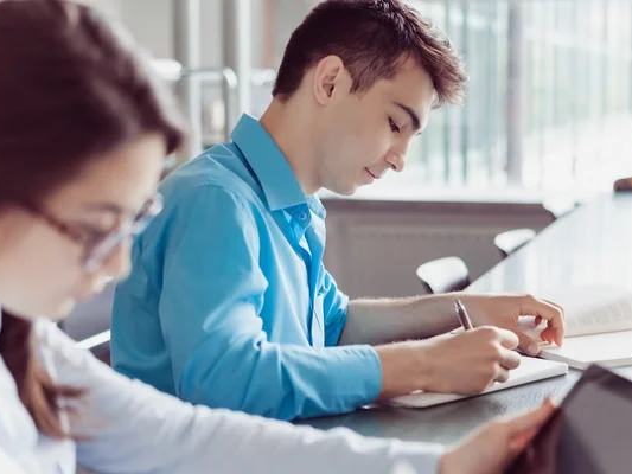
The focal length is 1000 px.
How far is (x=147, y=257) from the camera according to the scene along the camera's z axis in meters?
1.36

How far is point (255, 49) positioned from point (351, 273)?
1.50 meters

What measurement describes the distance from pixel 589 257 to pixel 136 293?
134 centimetres

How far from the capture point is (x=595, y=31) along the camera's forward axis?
3.76m

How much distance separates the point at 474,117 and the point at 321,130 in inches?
98.8

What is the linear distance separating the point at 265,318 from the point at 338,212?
8.07ft

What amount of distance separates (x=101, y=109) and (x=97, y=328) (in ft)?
3.75

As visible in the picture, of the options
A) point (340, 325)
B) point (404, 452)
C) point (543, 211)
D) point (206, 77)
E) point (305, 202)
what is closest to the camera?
point (404, 452)

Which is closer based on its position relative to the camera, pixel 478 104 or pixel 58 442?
pixel 58 442

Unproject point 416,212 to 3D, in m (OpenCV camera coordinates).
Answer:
(0.38, -0.09, 3.77)

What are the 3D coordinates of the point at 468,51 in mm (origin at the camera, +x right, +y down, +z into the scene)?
(594, -720, 3896)

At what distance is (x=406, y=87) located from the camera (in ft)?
5.09

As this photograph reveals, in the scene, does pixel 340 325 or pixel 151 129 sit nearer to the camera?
pixel 151 129

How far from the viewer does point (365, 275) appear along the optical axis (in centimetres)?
382

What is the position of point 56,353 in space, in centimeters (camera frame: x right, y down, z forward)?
(-25, 11, 98)

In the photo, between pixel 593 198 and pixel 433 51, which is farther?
pixel 593 198

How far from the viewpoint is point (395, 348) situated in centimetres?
128

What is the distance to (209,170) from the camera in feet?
4.63

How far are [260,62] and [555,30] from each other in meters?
1.56

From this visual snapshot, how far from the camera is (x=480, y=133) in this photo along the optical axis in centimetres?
399

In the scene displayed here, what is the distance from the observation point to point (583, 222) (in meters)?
3.01

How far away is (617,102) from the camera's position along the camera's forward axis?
3.79 metres

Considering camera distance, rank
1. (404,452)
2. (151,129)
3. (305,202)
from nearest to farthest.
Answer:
(151,129) < (404,452) < (305,202)
